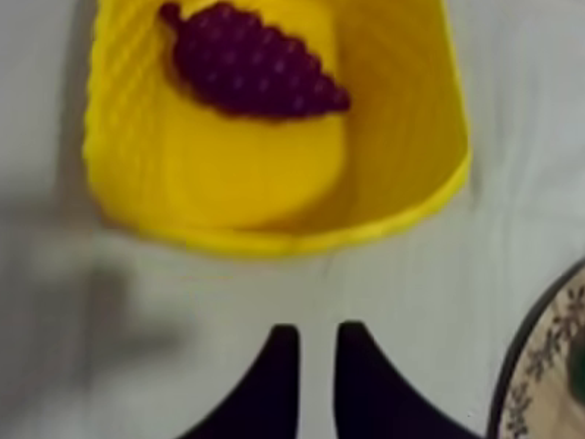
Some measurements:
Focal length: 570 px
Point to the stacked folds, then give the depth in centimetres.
not in this picture
